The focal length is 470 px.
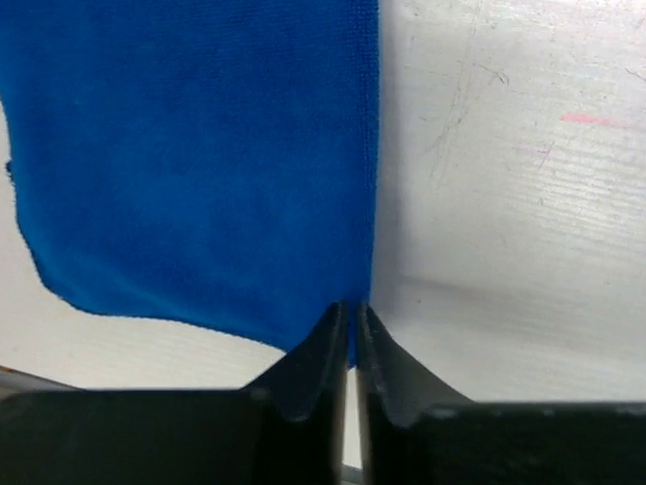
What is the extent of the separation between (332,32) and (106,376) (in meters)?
0.20

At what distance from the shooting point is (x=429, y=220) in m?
0.16

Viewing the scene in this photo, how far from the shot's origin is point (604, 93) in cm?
13.1

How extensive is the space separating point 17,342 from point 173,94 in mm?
171

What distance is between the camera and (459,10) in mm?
135

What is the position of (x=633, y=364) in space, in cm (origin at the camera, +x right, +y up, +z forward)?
(11.3, -4.4, 16.1)

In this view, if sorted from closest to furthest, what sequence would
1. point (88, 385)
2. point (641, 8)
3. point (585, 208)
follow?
1. point (641, 8)
2. point (585, 208)
3. point (88, 385)

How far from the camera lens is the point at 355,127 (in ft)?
0.50

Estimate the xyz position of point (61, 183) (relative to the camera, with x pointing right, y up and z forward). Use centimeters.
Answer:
(-10.4, 2.3, 19.4)

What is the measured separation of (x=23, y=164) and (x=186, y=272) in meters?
0.08

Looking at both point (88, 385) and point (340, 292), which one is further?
point (88, 385)

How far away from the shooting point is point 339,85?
0.486ft

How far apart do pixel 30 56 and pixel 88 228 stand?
6.5cm

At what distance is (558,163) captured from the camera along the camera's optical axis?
0.467 feet

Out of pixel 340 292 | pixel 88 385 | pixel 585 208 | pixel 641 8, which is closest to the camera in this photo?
pixel 641 8

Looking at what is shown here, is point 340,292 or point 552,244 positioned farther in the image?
point 340,292

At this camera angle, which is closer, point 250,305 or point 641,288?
point 641,288

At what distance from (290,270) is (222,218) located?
0.106 ft

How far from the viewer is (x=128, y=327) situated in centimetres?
22.5

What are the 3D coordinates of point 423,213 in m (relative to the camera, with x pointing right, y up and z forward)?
(0.035, 0.010, 0.161)

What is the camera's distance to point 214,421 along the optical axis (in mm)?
33

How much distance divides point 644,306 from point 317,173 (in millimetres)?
121

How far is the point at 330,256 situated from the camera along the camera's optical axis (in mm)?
171
